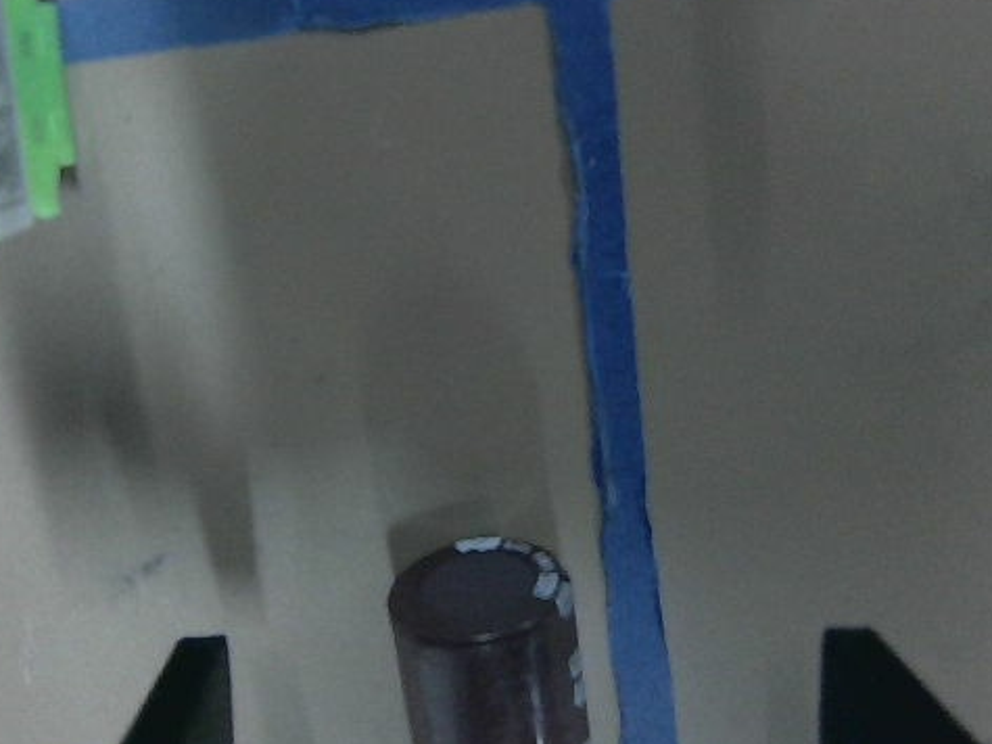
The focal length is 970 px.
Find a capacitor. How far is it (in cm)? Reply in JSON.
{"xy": [485, 607], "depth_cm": 15.2}
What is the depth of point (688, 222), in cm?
15.7
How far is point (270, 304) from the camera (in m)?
0.158
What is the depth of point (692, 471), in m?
0.169
